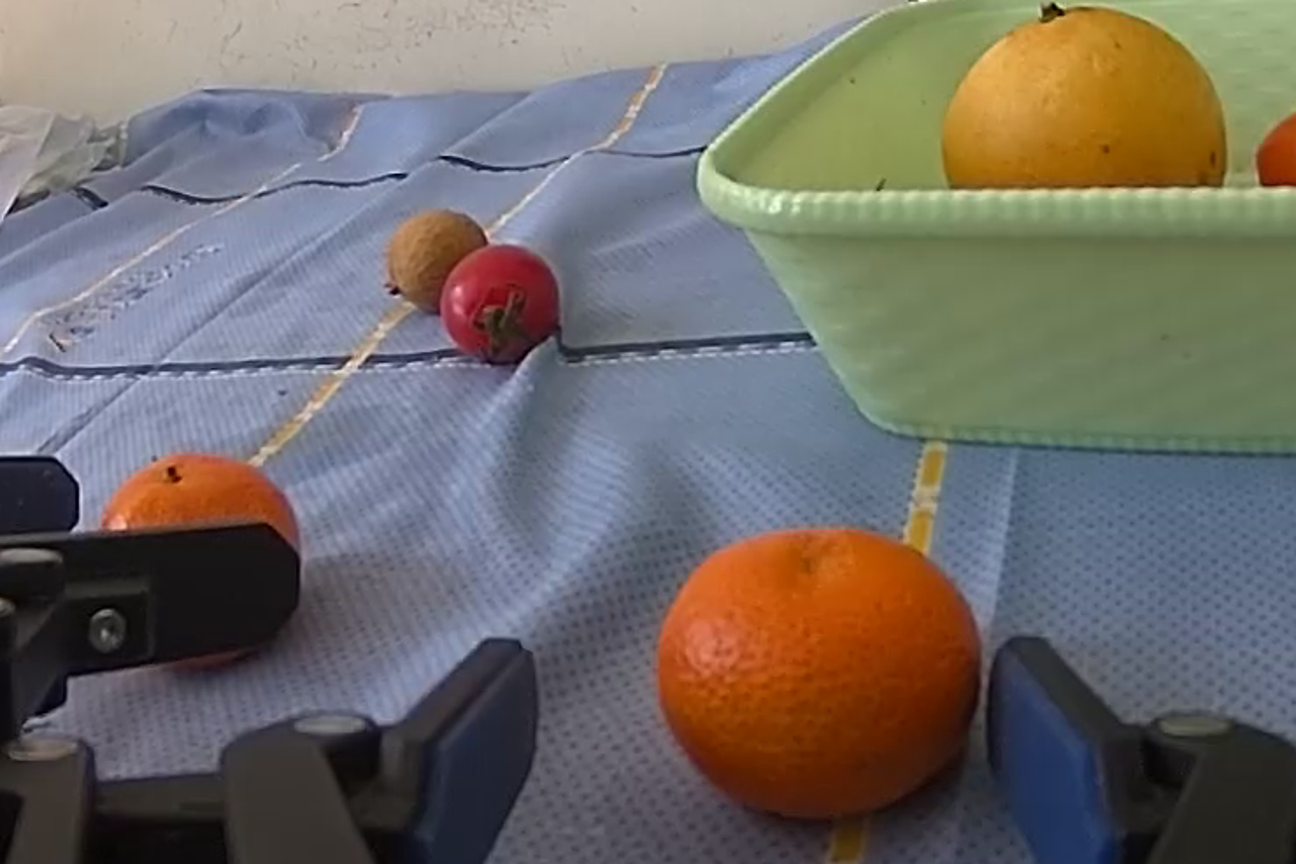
<question>In camera terms, the target is the yellow fruit seen at (1082, 99): what left/right, up/down and forward/back move should the red fruit seen at (498, 297) make to get there? Report lengths in inches. Count left and up and forward as positive. Answer in JSON.</question>
<answer>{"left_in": -4.9, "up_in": 1.5, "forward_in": -1.4}</answer>
<question>Check this for me: is the red fruit seen at (498, 297) narrower than 3 inches? Answer in JSON.</question>
<answer>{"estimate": true}</answer>
